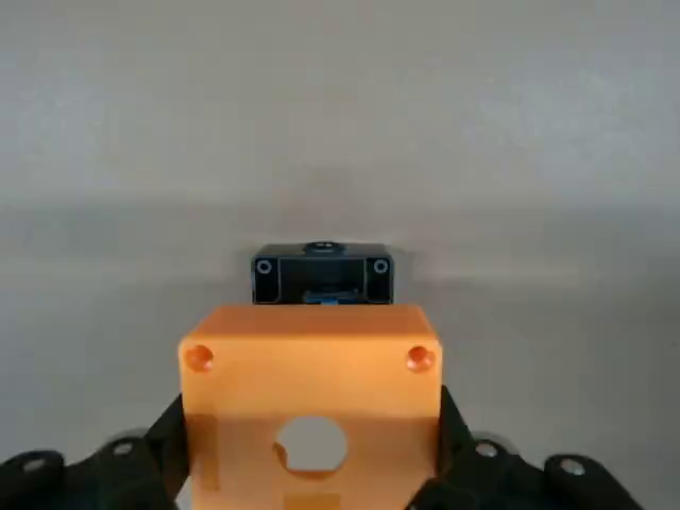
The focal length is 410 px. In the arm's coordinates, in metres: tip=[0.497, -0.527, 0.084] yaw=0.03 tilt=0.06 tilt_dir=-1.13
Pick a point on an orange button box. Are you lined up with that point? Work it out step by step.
Orange button box: pixel (310, 383)
Where the gripper would land: (326, 320)
Offset right in the image ≈ 0.000 m
Offset up in the image ≈ 0.022 m (as if seen from straight overhead; perspective puts the point's pixel below the landing spot)
Image right, in the arm's axes = (cos(yaw), sin(yaw)) = (cos(0.03), sin(0.03)) = (1.000, 0.030)
Image up, in the arm's axes = (-sin(yaw), cos(yaw)) = (-0.030, 1.000)
Move = offset right · image right + offset up · image up = 0.000 · (1.000, 0.030) + 0.022 · (-0.030, 1.000) = (-0.001, 0.022) m
Target = tip + move = (0.497, -0.527) + (-0.001, 0.022) = (0.496, -0.505) m
Length of the move = √((-0.001)² + 0.022²) = 0.022 m
Lined up (within 0.02 m)? 0.022 ≥ 0.02, so no
